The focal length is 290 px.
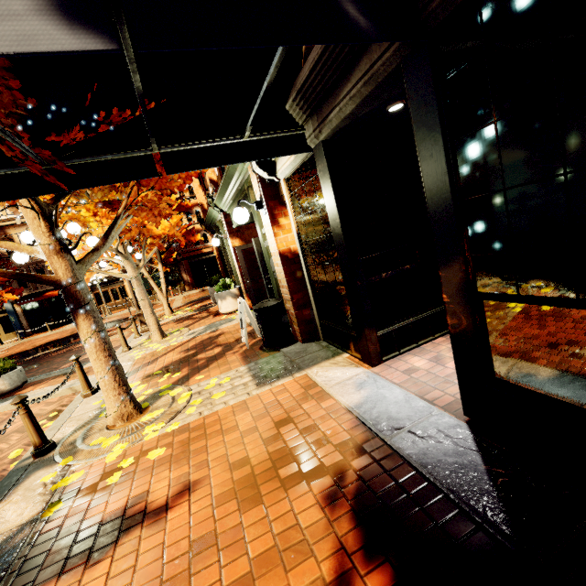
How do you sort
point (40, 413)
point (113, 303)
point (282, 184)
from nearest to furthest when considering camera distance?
point (282, 184) → point (40, 413) → point (113, 303)

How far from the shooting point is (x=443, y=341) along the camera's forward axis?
4.26 m

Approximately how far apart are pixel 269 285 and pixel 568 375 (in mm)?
6225

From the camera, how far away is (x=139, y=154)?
310 cm

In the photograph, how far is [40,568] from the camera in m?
2.30

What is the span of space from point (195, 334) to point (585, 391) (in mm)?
8581

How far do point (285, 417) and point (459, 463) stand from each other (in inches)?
71.9

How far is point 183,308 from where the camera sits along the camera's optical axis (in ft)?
53.8

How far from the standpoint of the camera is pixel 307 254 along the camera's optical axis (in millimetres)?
5105

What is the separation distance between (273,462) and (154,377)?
13.9ft

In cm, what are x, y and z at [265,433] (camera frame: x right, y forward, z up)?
(-31, 322, -154)

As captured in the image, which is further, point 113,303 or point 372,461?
point 113,303

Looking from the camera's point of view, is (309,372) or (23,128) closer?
(23,128)

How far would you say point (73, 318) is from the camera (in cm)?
402

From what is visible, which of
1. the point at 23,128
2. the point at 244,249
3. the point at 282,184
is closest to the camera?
the point at 23,128

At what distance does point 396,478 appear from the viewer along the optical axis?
2250mm

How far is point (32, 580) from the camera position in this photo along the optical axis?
2.21 m

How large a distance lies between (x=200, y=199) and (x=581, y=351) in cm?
1460

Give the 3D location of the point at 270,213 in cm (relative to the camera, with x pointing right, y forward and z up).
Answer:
(-40, 526, 142)

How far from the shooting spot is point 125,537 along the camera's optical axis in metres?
2.36

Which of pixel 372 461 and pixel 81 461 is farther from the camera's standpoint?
pixel 81 461

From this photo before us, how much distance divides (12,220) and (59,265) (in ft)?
103

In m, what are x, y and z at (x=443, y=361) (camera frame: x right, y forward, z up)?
(1.93, 3.75, -0.87)
